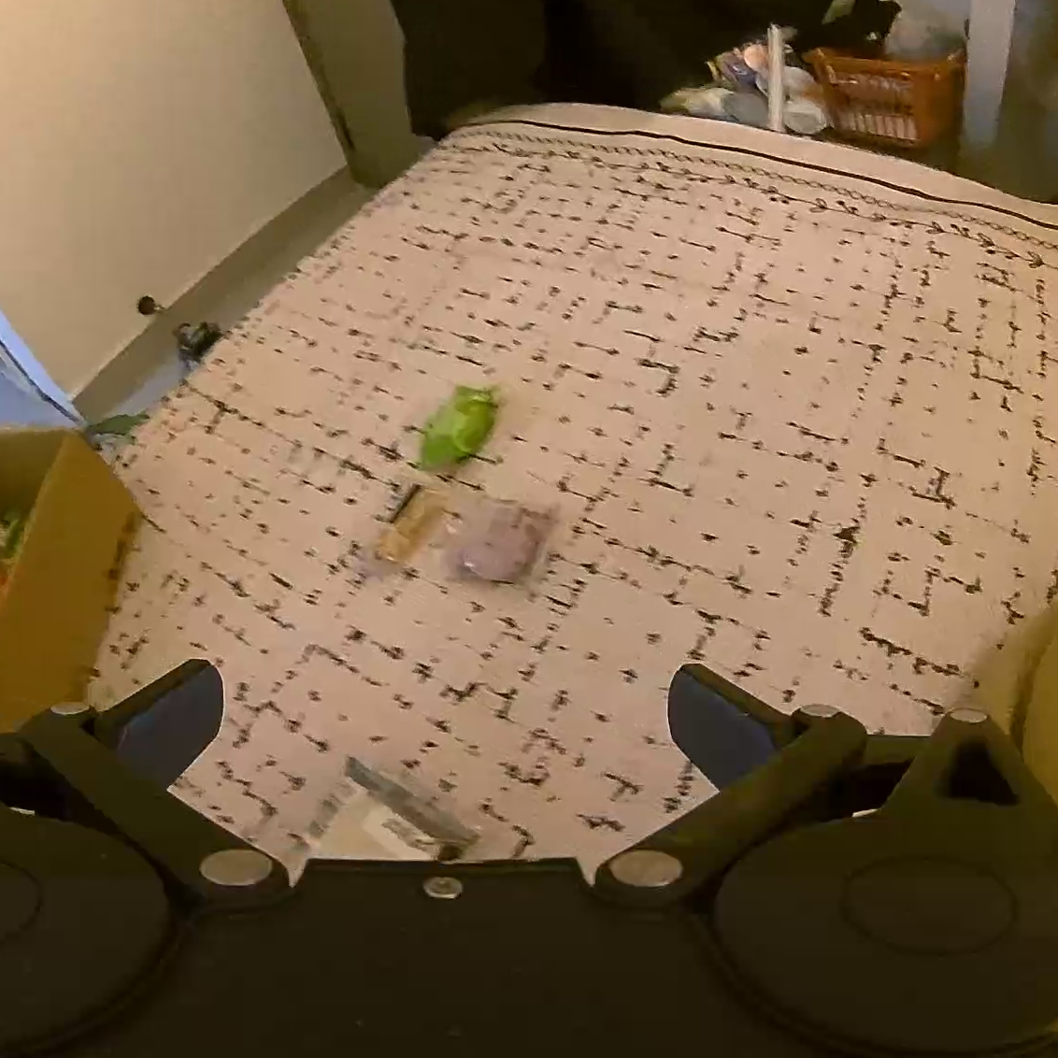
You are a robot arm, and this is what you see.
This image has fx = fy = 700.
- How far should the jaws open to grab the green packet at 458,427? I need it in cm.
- I'd put it at 3.2 centimeters.
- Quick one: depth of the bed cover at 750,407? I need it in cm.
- Roughly 33.9 centimeters.
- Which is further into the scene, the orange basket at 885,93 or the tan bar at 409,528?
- The orange basket is deeper.
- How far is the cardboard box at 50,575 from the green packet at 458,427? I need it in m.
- Roughly 0.241 meters.
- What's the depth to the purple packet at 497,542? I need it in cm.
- Approximately 31.7 centimeters.
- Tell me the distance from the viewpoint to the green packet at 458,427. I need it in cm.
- 37.1 centimeters or so.
